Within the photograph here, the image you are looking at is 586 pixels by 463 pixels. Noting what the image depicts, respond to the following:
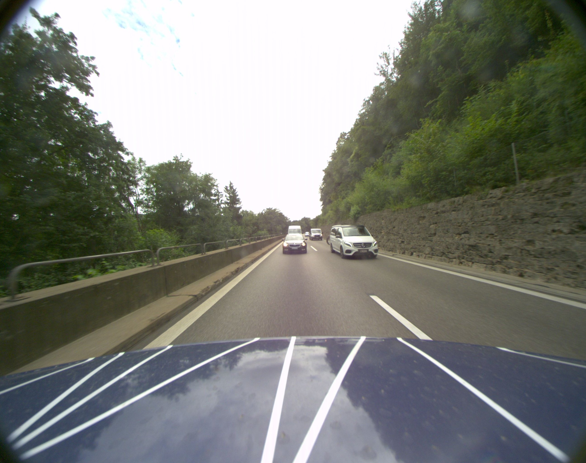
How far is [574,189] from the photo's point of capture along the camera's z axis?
5.07 m

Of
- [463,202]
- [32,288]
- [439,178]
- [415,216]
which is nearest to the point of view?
[32,288]

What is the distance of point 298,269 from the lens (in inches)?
362

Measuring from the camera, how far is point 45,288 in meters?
6.54

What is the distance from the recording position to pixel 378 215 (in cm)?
1737

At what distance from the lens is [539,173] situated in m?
6.30

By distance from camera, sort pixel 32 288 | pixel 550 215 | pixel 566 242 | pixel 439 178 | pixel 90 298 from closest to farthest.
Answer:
1. pixel 90 298
2. pixel 566 242
3. pixel 550 215
4. pixel 32 288
5. pixel 439 178

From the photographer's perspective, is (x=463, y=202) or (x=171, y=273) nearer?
(x=171, y=273)

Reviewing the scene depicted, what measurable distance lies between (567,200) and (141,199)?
25.8 m

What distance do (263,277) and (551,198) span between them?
8691mm

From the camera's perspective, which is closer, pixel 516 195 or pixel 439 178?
pixel 516 195

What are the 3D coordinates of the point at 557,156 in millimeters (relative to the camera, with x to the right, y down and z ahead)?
(8727, -2563, 6815)

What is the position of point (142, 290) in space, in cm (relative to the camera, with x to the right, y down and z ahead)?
(-300, 111, 407)

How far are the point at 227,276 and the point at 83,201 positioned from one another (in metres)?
6.59

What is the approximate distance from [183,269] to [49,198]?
6.43 m

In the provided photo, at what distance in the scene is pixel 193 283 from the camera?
19.9 ft

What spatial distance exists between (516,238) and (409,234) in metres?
5.75

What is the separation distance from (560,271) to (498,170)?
4590mm

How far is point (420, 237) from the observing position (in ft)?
35.2

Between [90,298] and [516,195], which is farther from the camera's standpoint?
[516,195]

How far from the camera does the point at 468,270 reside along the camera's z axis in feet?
24.2

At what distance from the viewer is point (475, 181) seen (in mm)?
8379

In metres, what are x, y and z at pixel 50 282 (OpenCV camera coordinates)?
(-7.66, 1.52, 6.48)
